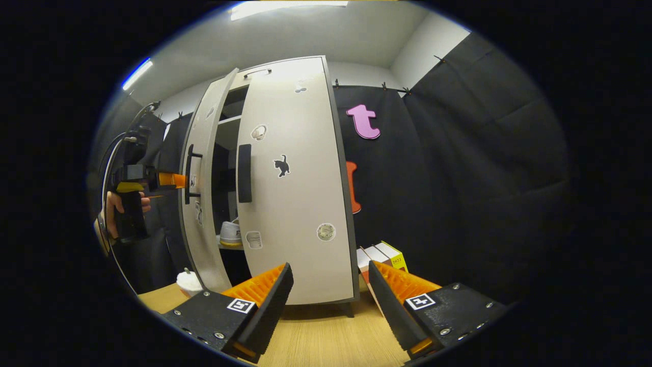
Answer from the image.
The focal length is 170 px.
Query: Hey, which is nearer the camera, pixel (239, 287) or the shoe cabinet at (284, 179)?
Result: pixel (239, 287)
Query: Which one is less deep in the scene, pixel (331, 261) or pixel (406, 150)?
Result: pixel (331, 261)
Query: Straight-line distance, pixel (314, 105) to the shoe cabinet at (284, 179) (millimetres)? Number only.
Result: 246
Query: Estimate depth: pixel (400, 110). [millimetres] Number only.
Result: 927
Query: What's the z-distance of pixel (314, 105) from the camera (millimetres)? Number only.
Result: 399
